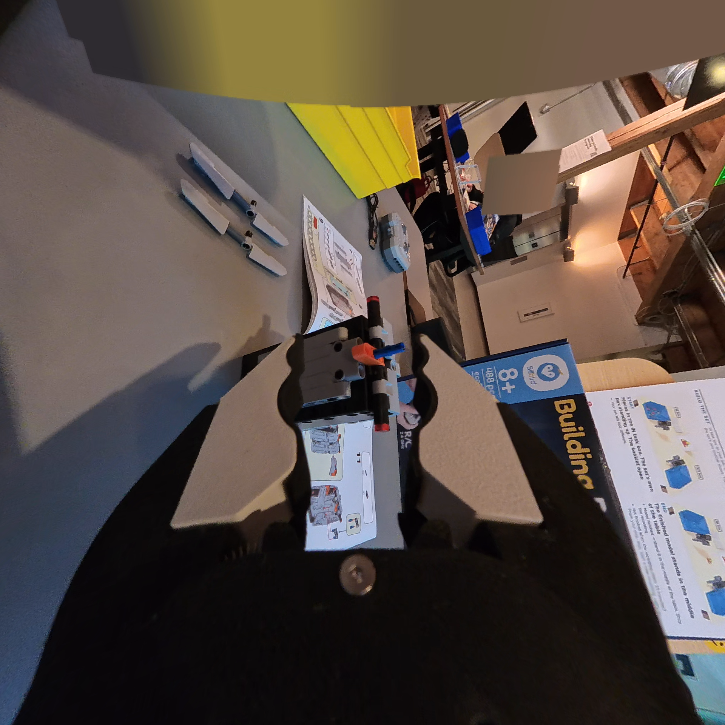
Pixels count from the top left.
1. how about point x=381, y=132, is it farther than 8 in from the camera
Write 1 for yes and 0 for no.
1
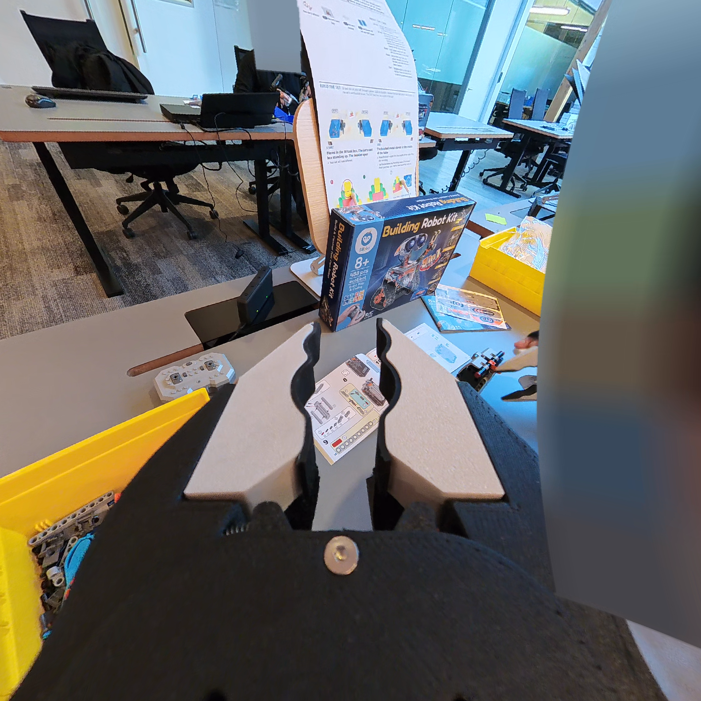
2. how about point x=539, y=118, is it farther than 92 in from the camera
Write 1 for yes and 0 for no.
1
